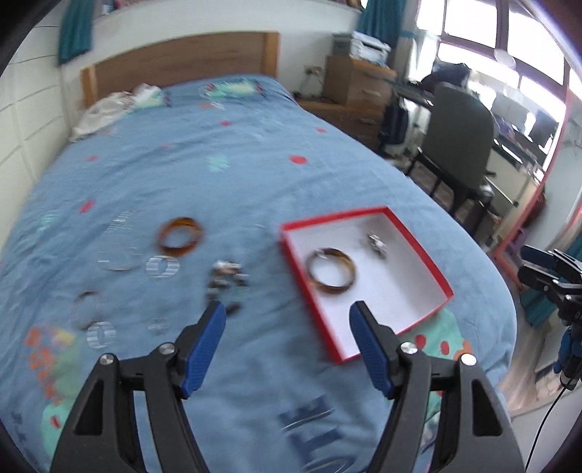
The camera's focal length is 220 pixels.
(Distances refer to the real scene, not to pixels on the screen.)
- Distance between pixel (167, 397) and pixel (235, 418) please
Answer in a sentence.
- Going straight from pixel (167, 397) to pixel (235, 418) covers 19 cm.
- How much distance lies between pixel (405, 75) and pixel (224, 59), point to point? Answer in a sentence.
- The segment joining pixel (405, 75) and pixel (224, 59) has a length of 149 cm.
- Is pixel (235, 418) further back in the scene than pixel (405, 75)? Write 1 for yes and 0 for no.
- 0
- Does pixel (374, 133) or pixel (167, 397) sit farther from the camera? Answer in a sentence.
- Of pixel (374, 133) and pixel (167, 397), the camera is farther from pixel (374, 133).
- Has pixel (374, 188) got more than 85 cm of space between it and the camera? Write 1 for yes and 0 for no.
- 0
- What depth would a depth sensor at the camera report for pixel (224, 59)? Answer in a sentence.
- From the viewpoint of this photo, pixel (224, 59) is 117 cm away.
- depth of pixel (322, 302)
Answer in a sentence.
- Pixel (322, 302) is at a depth of 29 cm.
